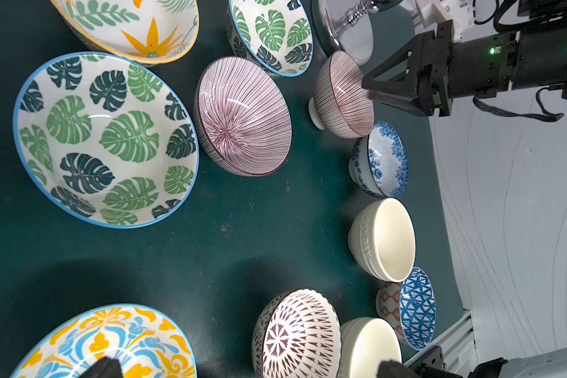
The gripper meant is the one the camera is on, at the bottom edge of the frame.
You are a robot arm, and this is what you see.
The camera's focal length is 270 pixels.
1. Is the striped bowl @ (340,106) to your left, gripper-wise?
Nope.
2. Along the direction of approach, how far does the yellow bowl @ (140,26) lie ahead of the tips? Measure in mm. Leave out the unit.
246
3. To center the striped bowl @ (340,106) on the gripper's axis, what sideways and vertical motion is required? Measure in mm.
right: 119 / up: 56
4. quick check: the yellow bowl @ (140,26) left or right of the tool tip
left
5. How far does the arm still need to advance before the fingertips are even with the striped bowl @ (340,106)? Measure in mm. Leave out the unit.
318
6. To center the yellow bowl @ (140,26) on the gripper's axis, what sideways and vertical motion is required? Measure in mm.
left: 104 / up: 129
